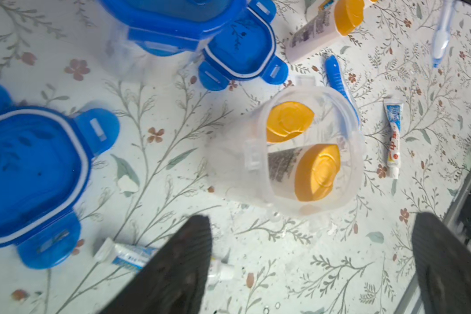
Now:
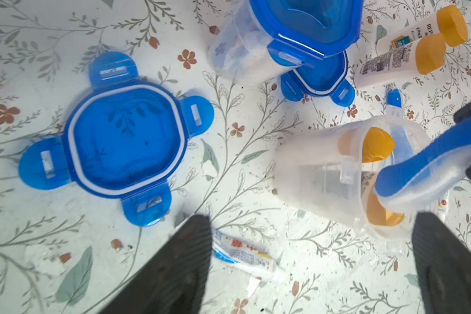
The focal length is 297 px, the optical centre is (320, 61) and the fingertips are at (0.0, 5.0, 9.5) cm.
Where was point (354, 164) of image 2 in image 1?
[260, 147]
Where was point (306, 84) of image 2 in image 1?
[230, 69]
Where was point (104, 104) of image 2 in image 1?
out of view
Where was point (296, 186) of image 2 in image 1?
[235, 177]
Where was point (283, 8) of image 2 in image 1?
out of view
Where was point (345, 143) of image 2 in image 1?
[254, 126]
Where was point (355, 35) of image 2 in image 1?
[245, 6]
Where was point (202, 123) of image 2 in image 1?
[107, 137]
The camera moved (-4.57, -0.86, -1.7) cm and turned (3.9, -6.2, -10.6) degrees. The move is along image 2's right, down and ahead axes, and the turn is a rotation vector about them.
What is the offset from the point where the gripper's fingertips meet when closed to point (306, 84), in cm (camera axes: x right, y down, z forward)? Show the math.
Same point in image 1: (230, 69)
Lens distortion: small
Corrected for the turn = (230, 69) rotated by (-3.9, 6.2, 10.6) degrees = (262, 75)
Shift in x = 262 - 306 = -44 px
Pixels from centre = 262 - 320 = -58 px
Depth = (focal length * move right - pixels from centre * move ahead) / shift = (297 * (-4.57) - (-58) * (-1.7)) / (-44) = (-1357.29 - 98.6) / (-44) = -1455.89 / (-44) = 33.1 cm
Right of the camera ≈ -1.6 cm
Down from the camera ≈ 2.4 cm
From the fingertips = (right, down, depth) - fingertips = (-1.6, 2.4, 33.1) - (0.0, 5.0, 9.5) = (-1.6, -2.6, 23.6) cm
Would the fingertips close on that exact spot? no
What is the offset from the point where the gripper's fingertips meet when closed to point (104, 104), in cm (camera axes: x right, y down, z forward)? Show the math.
Same point in image 1: out of view, so can't triangulate
Estimated depth ≈ 23.5 cm
Right of the camera ≈ -17.0 cm
Down from the camera ≈ 3.2 cm
From the fingertips = (right, down, depth) - fingertips = (-17.0, 3.2, 23.5) - (0.0, 5.0, 9.5) = (-17.0, -1.8, 14.0) cm
Would the fingertips close on that exact spot? no
